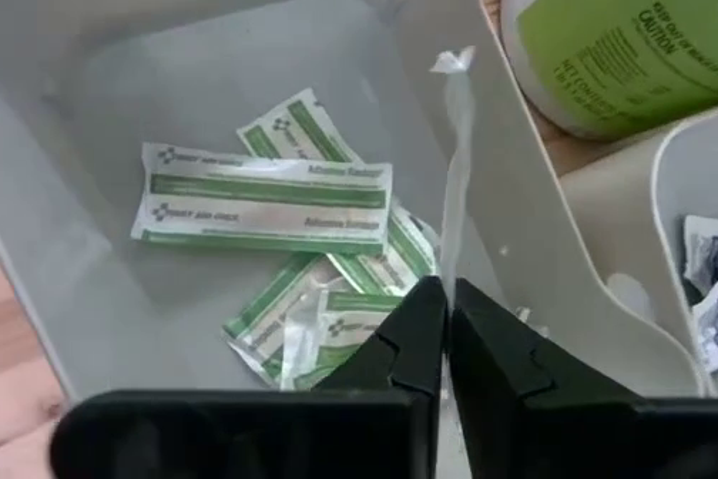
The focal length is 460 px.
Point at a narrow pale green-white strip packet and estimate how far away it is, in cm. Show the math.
Position in the image: (222, 200)
Endpoints: (144, 191), (388, 213)
Span in pixels = √((388 − 144)² + (213 − 191)²) = 245 px
Real span ≈ 8.4 cm
Distance = focal length × real span / span in pixels = 460 × 8.4 / 245 = 15.8 cm
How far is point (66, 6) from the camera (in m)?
0.127
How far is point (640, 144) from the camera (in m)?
0.149
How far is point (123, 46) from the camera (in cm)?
15.2
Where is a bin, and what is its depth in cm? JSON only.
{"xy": [108, 57], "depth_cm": 15.0}
